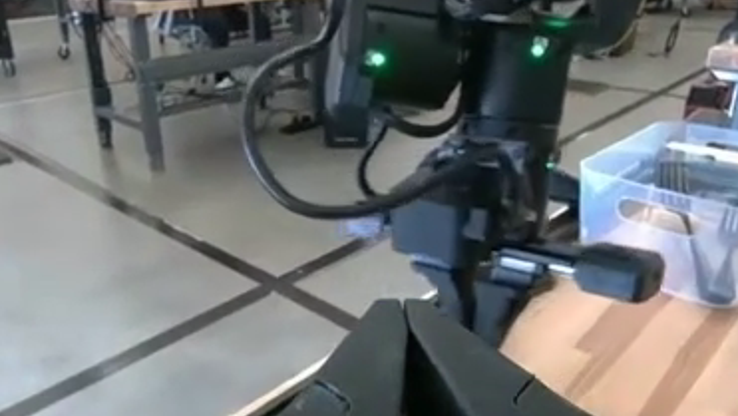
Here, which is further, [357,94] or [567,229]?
[567,229]

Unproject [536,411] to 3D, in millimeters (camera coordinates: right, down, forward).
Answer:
(17, 21, 67)

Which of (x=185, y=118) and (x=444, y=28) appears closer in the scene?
(x=444, y=28)

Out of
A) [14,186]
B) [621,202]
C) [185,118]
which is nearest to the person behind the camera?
[621,202]

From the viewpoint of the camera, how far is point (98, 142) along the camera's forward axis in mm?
3802

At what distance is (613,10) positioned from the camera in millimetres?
354

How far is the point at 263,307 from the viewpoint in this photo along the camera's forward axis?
2131 mm

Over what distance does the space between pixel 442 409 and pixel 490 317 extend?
310 millimetres

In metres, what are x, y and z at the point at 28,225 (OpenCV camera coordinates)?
(-1.476, 0.077, 2.731)

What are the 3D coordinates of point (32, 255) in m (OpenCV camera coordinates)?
(-1.322, 0.187, 2.473)

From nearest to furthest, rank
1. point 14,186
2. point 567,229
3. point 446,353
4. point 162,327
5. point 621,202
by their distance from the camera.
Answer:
point 446,353
point 621,202
point 567,229
point 162,327
point 14,186

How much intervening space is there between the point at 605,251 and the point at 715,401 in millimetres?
124

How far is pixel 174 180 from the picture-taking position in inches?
128.17

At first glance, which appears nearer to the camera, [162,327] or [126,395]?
[126,395]

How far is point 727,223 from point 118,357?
5.845ft

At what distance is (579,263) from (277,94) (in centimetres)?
399.7

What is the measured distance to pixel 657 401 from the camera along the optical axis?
374 mm

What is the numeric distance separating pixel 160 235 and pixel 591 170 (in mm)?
2393

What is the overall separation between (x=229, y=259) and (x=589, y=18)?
2.227 m

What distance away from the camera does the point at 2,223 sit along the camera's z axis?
108.25 inches

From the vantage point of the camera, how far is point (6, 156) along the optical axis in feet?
11.681

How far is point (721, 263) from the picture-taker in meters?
0.455

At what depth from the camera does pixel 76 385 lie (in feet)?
5.730
